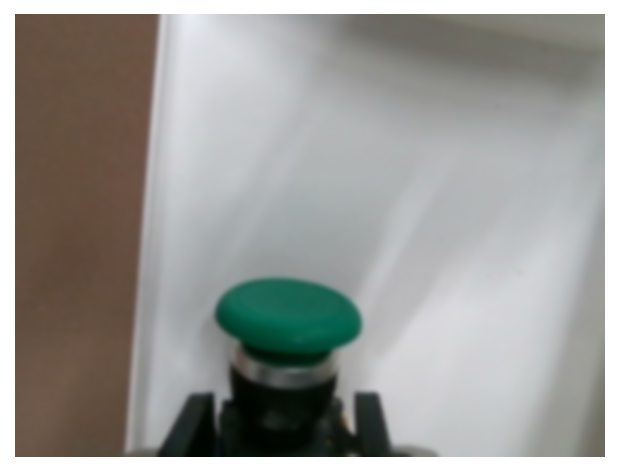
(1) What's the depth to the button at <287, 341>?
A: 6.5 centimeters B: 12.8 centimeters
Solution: B
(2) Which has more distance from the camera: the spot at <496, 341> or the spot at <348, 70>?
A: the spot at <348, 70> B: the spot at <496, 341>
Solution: B
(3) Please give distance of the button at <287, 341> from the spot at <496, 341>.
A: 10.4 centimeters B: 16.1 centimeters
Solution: A
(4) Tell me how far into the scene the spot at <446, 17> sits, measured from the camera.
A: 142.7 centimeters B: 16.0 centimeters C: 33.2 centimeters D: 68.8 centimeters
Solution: B
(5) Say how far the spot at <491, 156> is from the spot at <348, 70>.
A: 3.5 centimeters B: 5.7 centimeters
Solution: B
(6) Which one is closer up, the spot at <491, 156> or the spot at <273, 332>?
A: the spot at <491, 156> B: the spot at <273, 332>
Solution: B
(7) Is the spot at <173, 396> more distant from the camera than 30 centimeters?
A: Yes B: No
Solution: B
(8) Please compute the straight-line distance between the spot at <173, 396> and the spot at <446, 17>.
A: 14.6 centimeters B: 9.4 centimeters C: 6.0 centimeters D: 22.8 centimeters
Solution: A
